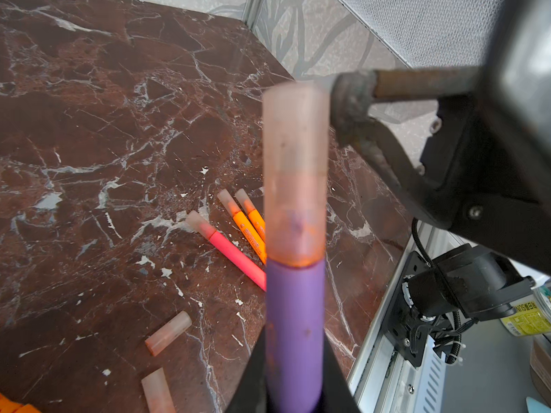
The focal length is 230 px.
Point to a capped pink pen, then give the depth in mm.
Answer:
[229,250], 279 mm

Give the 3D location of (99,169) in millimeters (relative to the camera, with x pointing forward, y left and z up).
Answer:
(278, 195, 39)

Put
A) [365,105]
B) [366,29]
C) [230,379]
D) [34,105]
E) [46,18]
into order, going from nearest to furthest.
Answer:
[365,105] → [230,379] → [34,105] → [46,18] → [366,29]

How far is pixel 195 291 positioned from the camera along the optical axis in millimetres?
252

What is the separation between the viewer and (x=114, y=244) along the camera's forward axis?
0.245 metres

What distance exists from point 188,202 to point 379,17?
51.5 centimetres

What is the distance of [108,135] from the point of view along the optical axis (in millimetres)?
305

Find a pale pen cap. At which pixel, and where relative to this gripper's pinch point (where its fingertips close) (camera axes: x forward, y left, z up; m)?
(294, 171), offset (-0.046, 0.003, 0.057)

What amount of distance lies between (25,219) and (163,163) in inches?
5.30

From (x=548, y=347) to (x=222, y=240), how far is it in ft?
2.457

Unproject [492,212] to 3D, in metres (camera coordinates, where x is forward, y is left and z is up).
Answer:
(0.086, -0.088, -0.002)

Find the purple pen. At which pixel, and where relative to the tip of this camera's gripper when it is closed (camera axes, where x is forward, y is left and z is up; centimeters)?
(294, 322), offset (-4.2, 0.3, 2.6)

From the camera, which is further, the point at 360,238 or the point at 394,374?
the point at 360,238

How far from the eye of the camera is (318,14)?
1.984ft

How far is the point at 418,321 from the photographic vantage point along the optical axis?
0.346 metres

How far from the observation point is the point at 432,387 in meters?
0.306

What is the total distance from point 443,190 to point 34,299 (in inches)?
11.56

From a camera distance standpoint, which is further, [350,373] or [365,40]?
[365,40]

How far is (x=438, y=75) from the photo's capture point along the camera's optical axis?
0.079 metres

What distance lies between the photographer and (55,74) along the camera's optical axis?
0.318m
